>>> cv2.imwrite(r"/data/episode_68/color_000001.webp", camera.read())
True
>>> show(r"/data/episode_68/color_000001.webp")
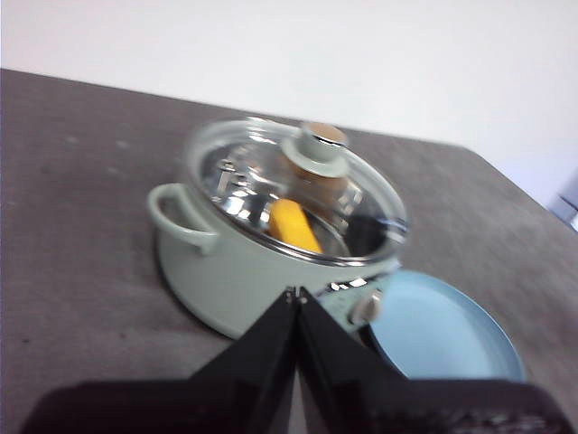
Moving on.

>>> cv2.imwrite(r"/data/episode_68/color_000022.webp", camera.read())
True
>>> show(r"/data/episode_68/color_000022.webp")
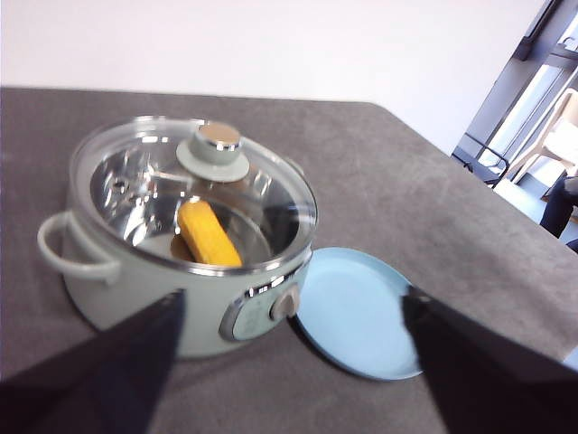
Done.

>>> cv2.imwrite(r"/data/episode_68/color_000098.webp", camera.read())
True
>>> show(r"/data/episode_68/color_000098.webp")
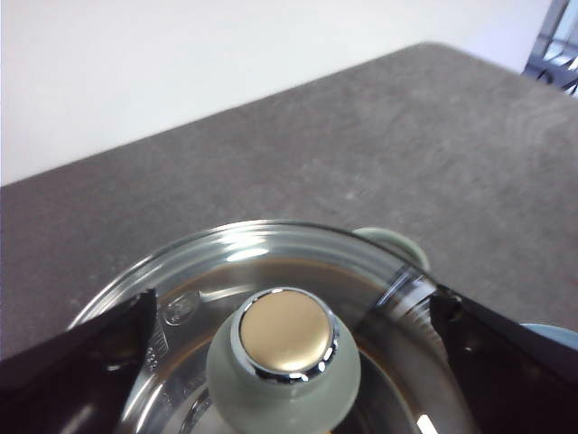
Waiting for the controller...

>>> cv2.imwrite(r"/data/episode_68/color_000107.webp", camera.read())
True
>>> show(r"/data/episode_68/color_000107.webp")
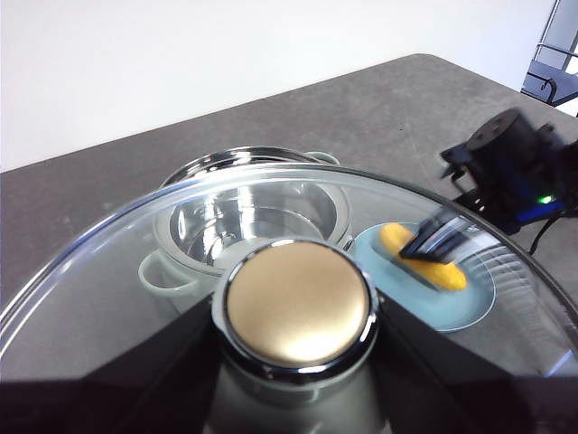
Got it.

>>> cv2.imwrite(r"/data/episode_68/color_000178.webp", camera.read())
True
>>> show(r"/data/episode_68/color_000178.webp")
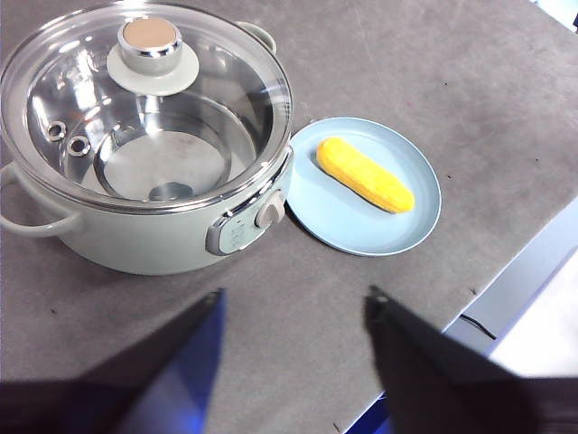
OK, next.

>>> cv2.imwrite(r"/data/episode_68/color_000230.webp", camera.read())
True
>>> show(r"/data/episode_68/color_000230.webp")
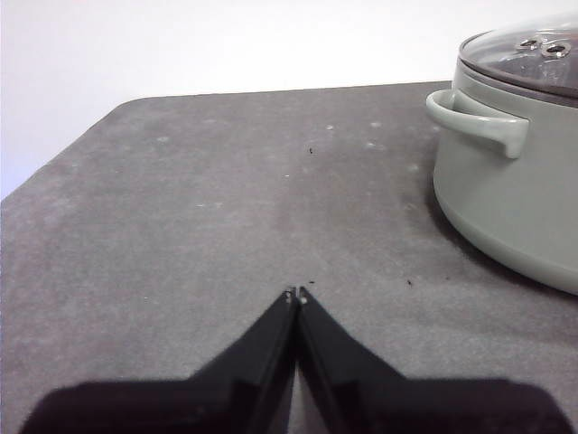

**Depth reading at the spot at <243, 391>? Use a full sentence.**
The estimated depth of the spot at <243, 391> from the camera is 2.4 in.

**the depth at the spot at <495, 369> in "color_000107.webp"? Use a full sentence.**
The spot at <495, 369> in "color_000107.webp" has a depth from the camera of 3.2 in.

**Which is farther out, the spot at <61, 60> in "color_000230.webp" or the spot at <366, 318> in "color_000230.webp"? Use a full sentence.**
As for the spot at <61, 60> in "color_000230.webp" and the spot at <366, 318> in "color_000230.webp", the farther away is the spot at <61, 60> in "color_000230.webp".

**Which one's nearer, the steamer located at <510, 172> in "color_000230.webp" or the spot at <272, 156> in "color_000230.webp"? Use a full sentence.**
Between the spot at <272, 156> in "color_000230.webp" and the steamer located at <510, 172> in "color_000230.webp", the nearer to the camera turns out to be the steamer located at <510, 172> in "color_000230.webp".

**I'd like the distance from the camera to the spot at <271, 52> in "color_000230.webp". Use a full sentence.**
Judging by eye, the spot at <271, 52> in "color_000230.webp" is 29.0 in from the camera.

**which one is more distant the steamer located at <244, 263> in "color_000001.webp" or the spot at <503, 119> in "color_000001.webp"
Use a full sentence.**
Of the steamer located at <244, 263> in "color_000001.webp" and the spot at <503, 119> in "color_000001.webp", the one sitting further away is the spot at <503, 119> in "color_000001.webp".

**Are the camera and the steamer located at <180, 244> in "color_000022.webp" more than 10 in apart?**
Yep

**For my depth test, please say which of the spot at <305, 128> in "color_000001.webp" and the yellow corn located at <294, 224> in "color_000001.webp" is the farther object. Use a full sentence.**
When the spot at <305, 128> in "color_000001.webp" and the yellow corn located at <294, 224> in "color_000001.webp" are compared by camera distance, the farther is the yellow corn located at <294, 224> in "color_000001.webp".

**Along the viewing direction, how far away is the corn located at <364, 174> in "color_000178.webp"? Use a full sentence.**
From where the picture was taken, the corn located at <364, 174> in "color_000178.webp" is about 19.2 in away.

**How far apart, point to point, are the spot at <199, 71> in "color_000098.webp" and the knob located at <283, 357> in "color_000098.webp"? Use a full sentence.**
Measured in 3D, the distance from the spot at <199, 71> in "color_000098.webp" to the knob located at <283, 357> in "color_000098.webp" is 22.0 in.

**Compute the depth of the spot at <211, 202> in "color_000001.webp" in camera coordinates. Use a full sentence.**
The estimated depth of the spot at <211, 202> in "color_000001.webp" from the camera is 13.2 in.

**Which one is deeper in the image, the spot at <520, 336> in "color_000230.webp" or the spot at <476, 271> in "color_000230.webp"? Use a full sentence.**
Between the spot at <476, 271> in "color_000230.webp" and the spot at <520, 336> in "color_000230.webp", the more distant from the lens is the spot at <476, 271> in "color_000230.webp".

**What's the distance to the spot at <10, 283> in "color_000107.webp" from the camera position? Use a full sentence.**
Measured from the camera, the spot at <10, 283> in "color_000107.webp" is 22.6 in away.

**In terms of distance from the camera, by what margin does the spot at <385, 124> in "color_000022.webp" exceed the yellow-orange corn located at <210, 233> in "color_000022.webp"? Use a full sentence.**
Along the optical axis, the spot at <385, 124> in "color_000022.webp" is offset behind the yellow-orange corn located at <210, 233> in "color_000022.webp" by 26.5 in.

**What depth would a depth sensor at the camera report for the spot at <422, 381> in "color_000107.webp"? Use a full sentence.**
Measured from the camera, the spot at <422, 381> in "color_000107.webp" is 3.3 in away.

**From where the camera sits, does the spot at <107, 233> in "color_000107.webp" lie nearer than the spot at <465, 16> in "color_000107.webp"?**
Yep

